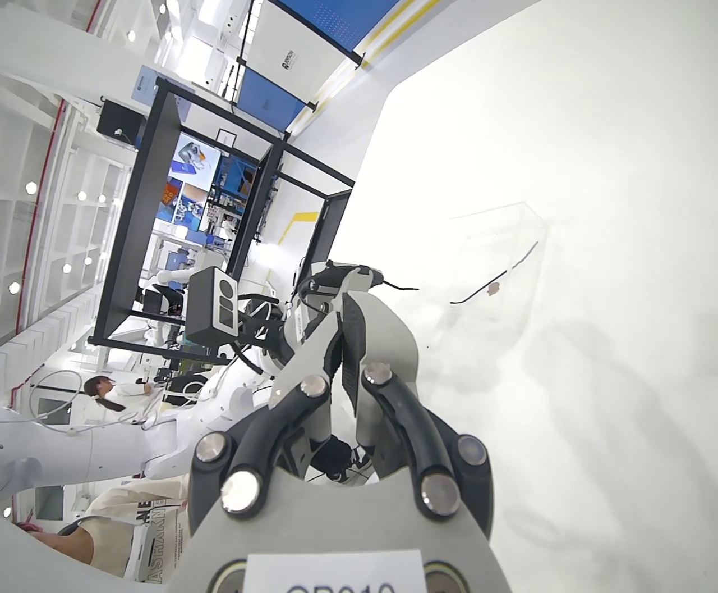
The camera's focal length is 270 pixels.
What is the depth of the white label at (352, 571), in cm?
4.9
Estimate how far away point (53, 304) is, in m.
3.355
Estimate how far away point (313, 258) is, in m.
1.176
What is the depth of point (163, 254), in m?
3.741
